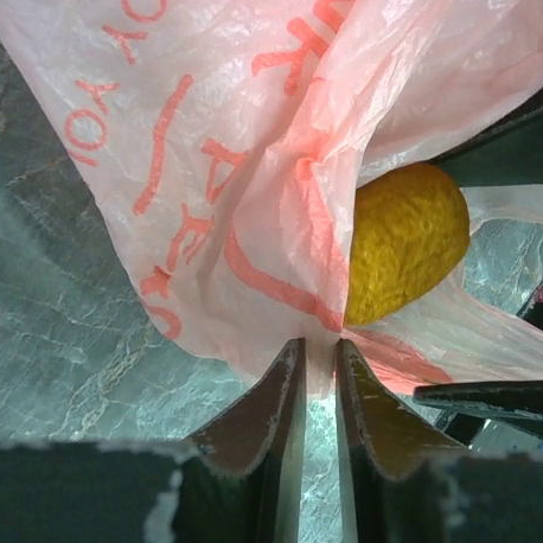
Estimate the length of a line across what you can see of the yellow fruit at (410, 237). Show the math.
True span ~ 4.5 cm
Opposite edges: (404, 305), (417, 163)
Span in pixels = sqrt((417 - 404)**2 + (305 - 163)**2) = 143 px
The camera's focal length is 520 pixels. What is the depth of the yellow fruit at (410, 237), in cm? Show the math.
Distance = focal length * true span / span in pixels = 520 * 4.5 / 143 = 16.4 cm
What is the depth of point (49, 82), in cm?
12.8
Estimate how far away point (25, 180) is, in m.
0.14
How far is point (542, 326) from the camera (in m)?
0.31
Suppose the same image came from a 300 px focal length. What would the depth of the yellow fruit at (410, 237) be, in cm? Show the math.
Distance = focal length * true span / span in pixels = 300 * 4.5 / 143 = 9.4 cm
